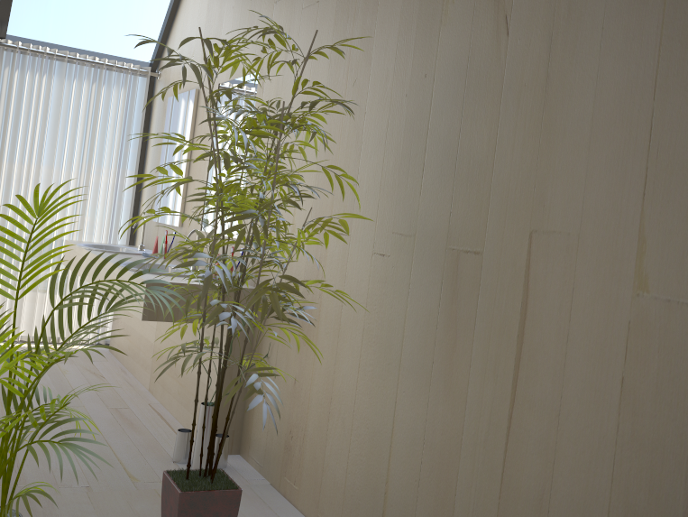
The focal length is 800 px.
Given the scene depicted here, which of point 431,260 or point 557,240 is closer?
point 557,240

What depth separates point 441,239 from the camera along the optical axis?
97.1 inches

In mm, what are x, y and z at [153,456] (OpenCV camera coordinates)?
(-842, 874, 3594)

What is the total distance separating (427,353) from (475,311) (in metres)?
0.27

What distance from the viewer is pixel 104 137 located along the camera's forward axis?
5.74m

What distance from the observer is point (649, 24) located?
5.90 feet

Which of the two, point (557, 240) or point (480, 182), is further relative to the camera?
point (480, 182)

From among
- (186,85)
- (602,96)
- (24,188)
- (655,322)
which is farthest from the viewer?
(24,188)

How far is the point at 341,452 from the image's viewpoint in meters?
2.92

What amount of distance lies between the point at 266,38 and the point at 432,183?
181 centimetres

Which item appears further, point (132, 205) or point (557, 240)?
point (132, 205)

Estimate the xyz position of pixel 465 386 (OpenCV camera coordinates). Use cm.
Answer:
(35, 36, 230)

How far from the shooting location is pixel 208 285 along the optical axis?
7.06ft

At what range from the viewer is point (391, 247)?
2.72m

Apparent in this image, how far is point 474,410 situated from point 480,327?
23 cm

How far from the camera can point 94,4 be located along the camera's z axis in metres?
15.1

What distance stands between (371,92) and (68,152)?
3446mm

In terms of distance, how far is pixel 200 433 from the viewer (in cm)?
344

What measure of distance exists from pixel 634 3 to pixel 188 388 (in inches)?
117

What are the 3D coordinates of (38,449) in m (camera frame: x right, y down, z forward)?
(-1.32, 0.82, 3.50)

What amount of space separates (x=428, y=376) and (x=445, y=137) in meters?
0.74

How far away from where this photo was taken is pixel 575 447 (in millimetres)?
1915

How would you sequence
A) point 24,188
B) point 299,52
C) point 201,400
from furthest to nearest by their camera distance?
point 24,188, point 201,400, point 299,52
